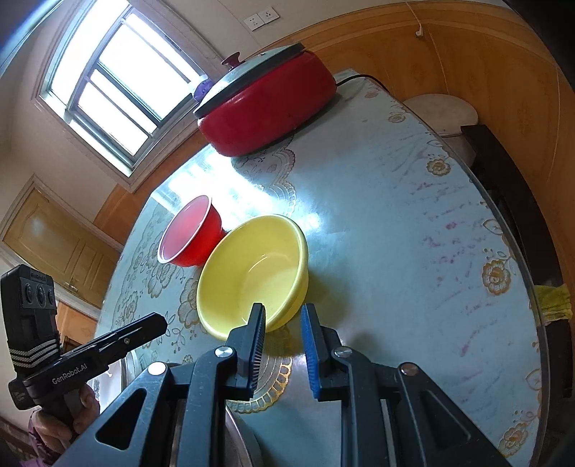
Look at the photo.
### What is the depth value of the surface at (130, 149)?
approx. 1.449 m

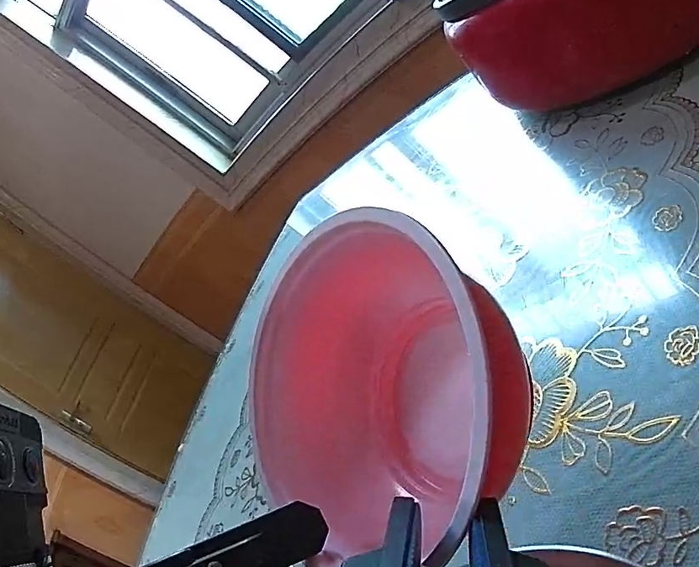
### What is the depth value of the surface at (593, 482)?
approx. 0.200 m

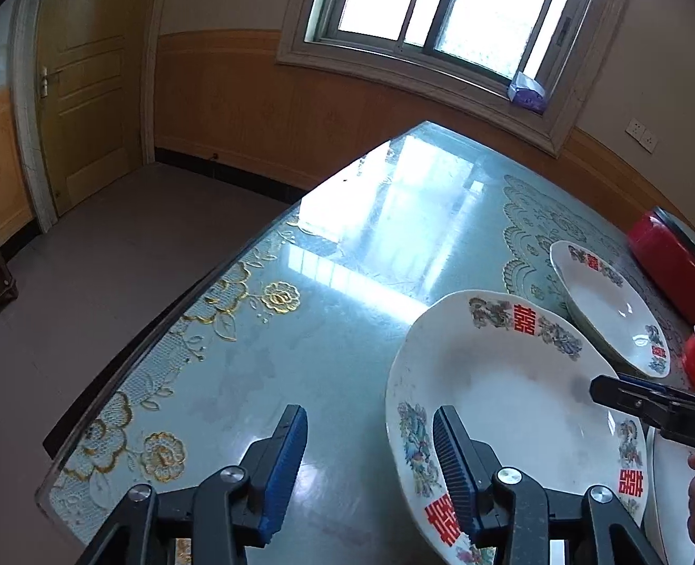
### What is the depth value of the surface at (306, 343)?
approx. 0.199 m

